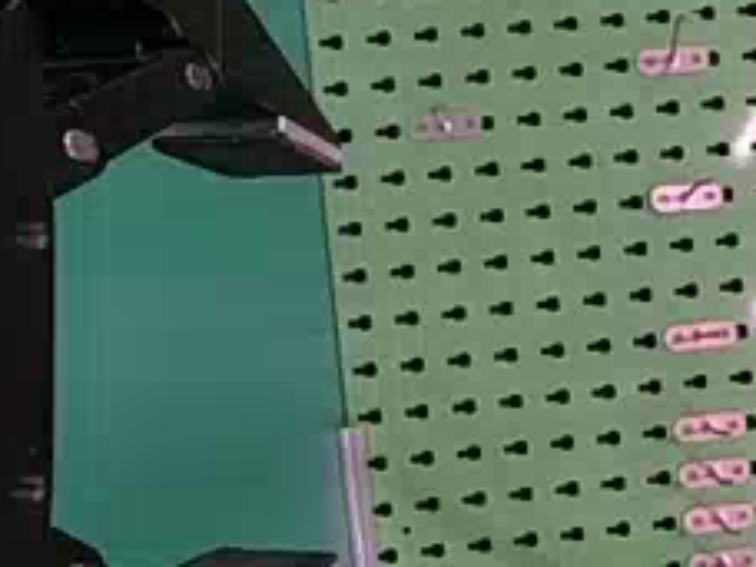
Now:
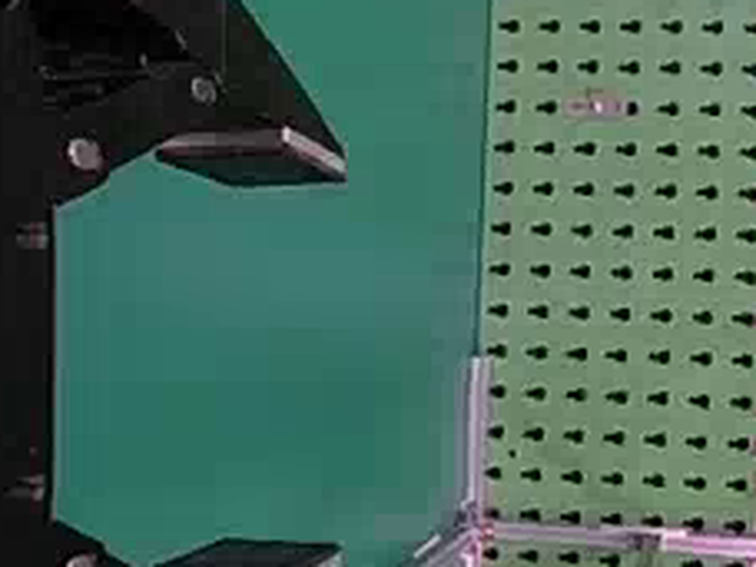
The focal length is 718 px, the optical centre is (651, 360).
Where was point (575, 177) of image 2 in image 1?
[433, 207]
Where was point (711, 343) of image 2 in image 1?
[613, 373]
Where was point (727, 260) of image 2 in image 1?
[617, 278]
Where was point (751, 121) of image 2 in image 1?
[622, 122]
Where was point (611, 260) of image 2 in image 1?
[488, 296]
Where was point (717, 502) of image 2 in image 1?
[646, 546]
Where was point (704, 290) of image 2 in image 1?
[597, 315]
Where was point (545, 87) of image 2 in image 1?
[383, 110]
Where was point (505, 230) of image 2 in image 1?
[360, 278]
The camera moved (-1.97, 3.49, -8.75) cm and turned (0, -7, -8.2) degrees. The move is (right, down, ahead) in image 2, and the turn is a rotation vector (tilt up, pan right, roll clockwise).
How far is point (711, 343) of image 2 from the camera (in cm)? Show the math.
In image 1: (613, 373)
Lens distortion: small
Corrected for the turn = (613, 373) rotated by (0, 7, 8.2) degrees = (699, 374)
Parallax in y = 374 - 343 = 31 px
Pixels from centre = 374 - 360 = 14 px
Depth = (focal length * move down - pixels from centre * move ahead) / parallax = (718 * 3.49 - 14 * (-8.75)) / 31 = (2505.82 - (-122.5)) / 31 = 2628.32 / 31 = 84.8 cm
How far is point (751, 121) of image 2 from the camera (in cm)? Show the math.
In image 1: (622, 122)
Lens distortion: small
Corrected for the turn = (622, 122) rotated by (0, 7, 8.2) degrees = (744, 125)
Parallax in x = 744 - 751 = -7 px, too small to triangulate
Depth by eye: about 85.2 cm
